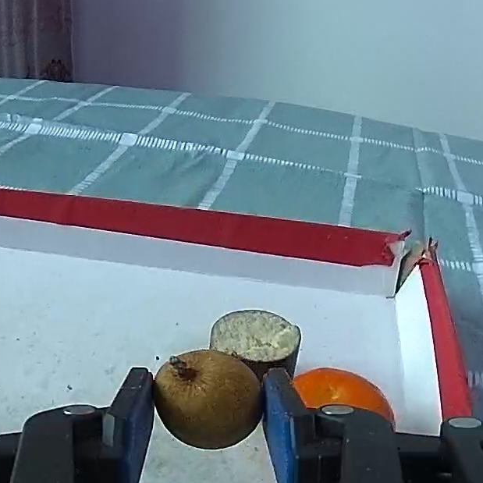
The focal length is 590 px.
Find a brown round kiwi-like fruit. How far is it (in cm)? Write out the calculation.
Location: (206, 393)
Opposite edges: (208, 349), (208, 449)
Size in pixels = 449 - 349 = 100 px
True size ≈ 2.3 cm
Distance from the camera = focal length · true size / size in pixels = 590 · 2.3 / 100 = 13.6 cm
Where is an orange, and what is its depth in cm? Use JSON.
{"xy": [323, 386], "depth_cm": 19.0}
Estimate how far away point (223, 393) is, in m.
0.13
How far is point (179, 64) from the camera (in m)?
1.21
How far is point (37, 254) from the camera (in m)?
0.31
